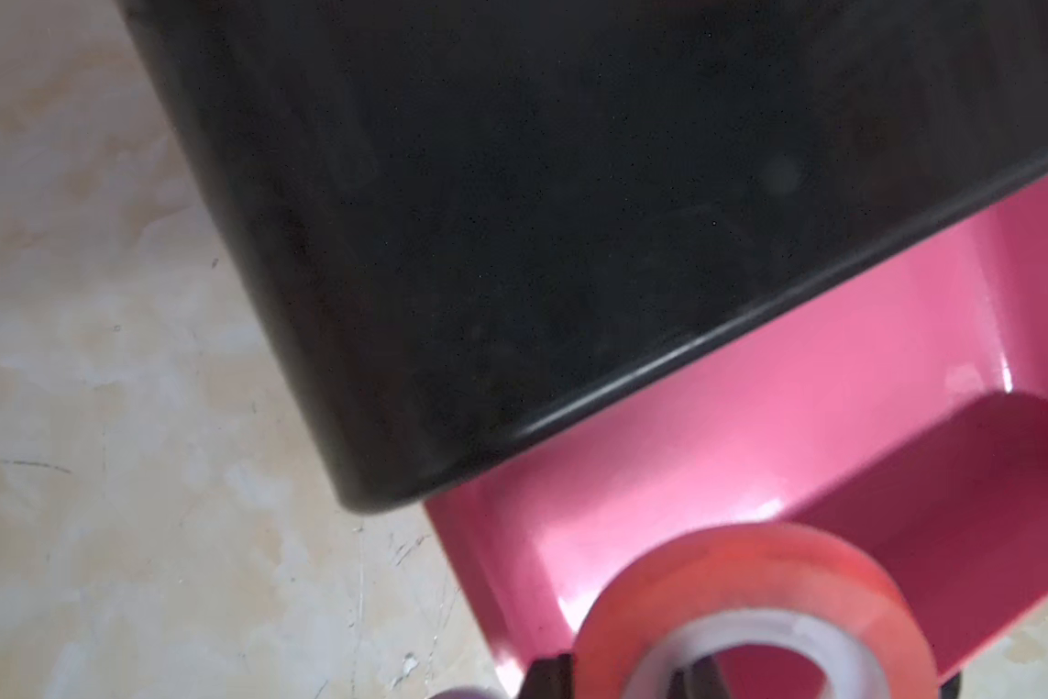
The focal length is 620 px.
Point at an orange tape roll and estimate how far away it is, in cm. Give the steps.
Location: (745, 587)
Edge pixels: (574, 679), (936, 676)
Apparent size = sqrt((936 - 574)^2 + (679 - 676)^2) = 362 px
Physical size ≈ 5.2 cm
Distance from the camera = focal length * physical size / apparent size = 620 * 5.2 / 362 = 8.9 cm
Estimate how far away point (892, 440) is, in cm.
17.6
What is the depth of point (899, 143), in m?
0.11
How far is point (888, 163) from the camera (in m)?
0.11
